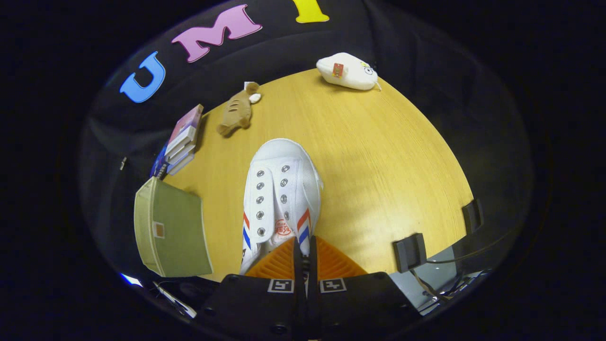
Camera distance of the brown plush toy at (x=236, y=113), in inches? Leave out the unit.
16.4
Is the camera closer to the point at (x=283, y=122) than to the pale wooden table at (x=388, y=156)?
no
Looking at this photo, what's the depth of the white plush toy at (x=348, y=71), in inches? Leave out the unit.
12.2
Depth check: is the point at (x=188, y=246) in front of the point at (x=184, y=160) from the camera's point of view?
yes
how far is it the white plush toy at (x=348, y=71) to the point at (x=283, y=122)
In inches, please. Leave out the unit.
9.9
Checking: how far is the brown plush toy at (x=236, y=113) from the point at (x=188, y=246), in inches? Leave out the unit.
18.0
Which one is closer up, the point at (x=334, y=86) or the point at (x=197, y=95)?
point at (x=334, y=86)
Do you think the point at (x=258, y=110) or the point at (x=339, y=167) is closer to the camera?
point at (x=339, y=167)
